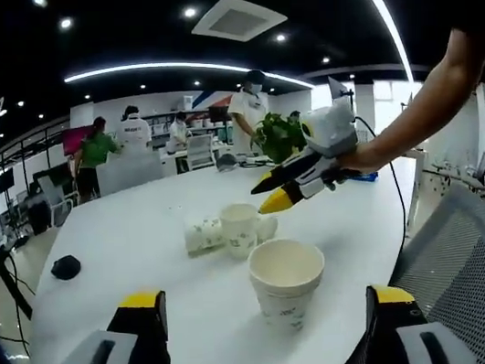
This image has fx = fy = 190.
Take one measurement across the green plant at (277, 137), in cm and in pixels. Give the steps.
True size: about 21.0 cm
Edge pixels: (264, 153), (293, 121)
Apparent size = sqrt((293 - 264)^2 + (153 - 121)^2) = 43 px
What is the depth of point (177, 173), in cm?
277.3
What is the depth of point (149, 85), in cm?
368.6
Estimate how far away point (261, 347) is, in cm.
17.5
